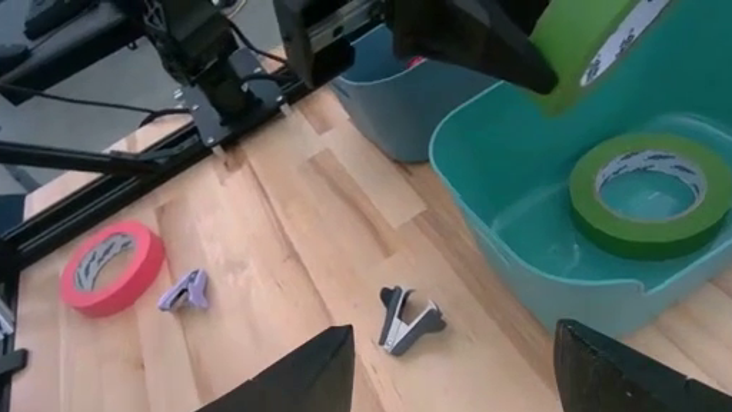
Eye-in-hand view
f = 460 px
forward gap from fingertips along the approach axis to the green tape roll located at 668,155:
11.7 inches
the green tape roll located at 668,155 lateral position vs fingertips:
Right 7.9 inches
